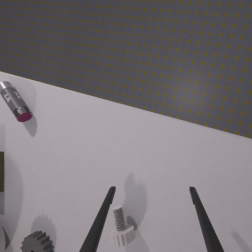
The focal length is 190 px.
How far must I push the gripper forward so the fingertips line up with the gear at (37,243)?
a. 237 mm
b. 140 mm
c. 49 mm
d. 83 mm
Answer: c. 49 mm
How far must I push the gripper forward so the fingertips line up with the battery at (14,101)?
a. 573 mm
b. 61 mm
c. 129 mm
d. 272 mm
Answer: c. 129 mm
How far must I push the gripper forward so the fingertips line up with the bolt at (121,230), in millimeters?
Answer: 16 mm.
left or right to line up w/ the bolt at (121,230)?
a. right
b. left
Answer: b. left
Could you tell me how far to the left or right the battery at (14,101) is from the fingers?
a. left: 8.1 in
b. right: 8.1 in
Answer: a. left: 8.1 in
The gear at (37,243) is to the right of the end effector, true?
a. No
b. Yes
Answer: a. No
